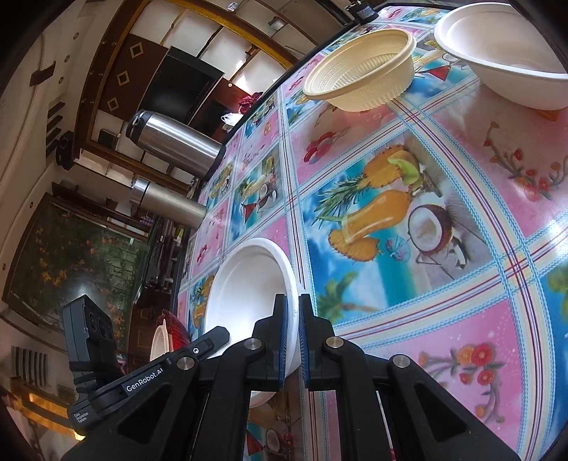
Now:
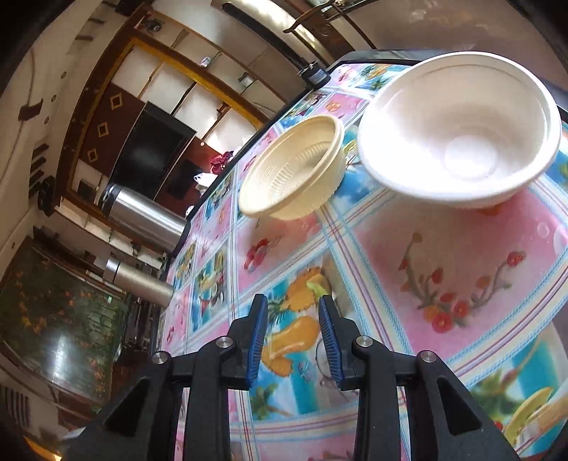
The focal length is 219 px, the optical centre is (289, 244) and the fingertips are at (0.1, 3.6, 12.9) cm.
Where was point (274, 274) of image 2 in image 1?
[346, 158]
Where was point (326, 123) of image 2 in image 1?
[395, 36]
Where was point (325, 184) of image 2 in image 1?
[397, 80]
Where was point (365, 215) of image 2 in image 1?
[441, 106]
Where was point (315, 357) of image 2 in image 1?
[408, 231]
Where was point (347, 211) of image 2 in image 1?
[422, 103]
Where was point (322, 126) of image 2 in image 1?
[389, 39]
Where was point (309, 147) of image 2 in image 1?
[373, 57]
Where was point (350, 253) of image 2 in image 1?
[433, 132]
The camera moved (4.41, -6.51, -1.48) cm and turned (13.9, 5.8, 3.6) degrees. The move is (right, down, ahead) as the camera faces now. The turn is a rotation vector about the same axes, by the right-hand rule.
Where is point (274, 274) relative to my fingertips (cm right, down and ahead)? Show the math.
Match in image 1: (346, 158)
Lens distortion: too large to triangulate
Depth ≈ 22.1 cm
Right of the camera = (x - centre x) × depth / focal length = (274 - 289) × 22.1 / 219 = -1.5 cm
Down from the camera = (y - centre y) × depth / focal length = (274 - 244) × 22.1 / 219 = 3.0 cm
Offset = (right, down, depth) - fingertips = (-1.5, 3.0, 22.1) - (0.1, 3.6, 12.9) = (-1.6, -0.6, 9.2) cm
Between the fingers? no
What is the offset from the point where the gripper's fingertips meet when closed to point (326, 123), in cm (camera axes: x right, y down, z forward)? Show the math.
Match in image 1: (395, 36)
Lens distortion: too large to triangulate
Depth ≈ 21.3 cm
Right of the camera ≈ 4.0 cm
Down from the camera ≈ -13.4 cm
Offset = (right, down, depth) - fingertips = (4.0, -13.4, 21.3) - (0.1, 3.6, 12.9) = (3.9, -17.0, 8.4) cm
Between the fingers? no
